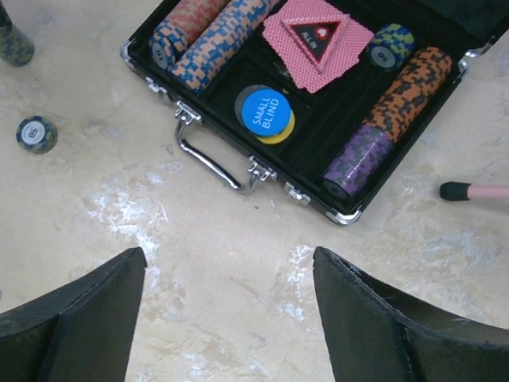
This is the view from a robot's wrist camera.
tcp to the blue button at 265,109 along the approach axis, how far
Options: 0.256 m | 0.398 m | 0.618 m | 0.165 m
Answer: 0.256 m
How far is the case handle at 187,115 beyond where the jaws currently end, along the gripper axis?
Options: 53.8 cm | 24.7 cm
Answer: 24.7 cm
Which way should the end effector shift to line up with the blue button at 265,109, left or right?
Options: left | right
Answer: right
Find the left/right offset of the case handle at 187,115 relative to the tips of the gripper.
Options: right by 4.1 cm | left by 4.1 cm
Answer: left by 4.1 cm
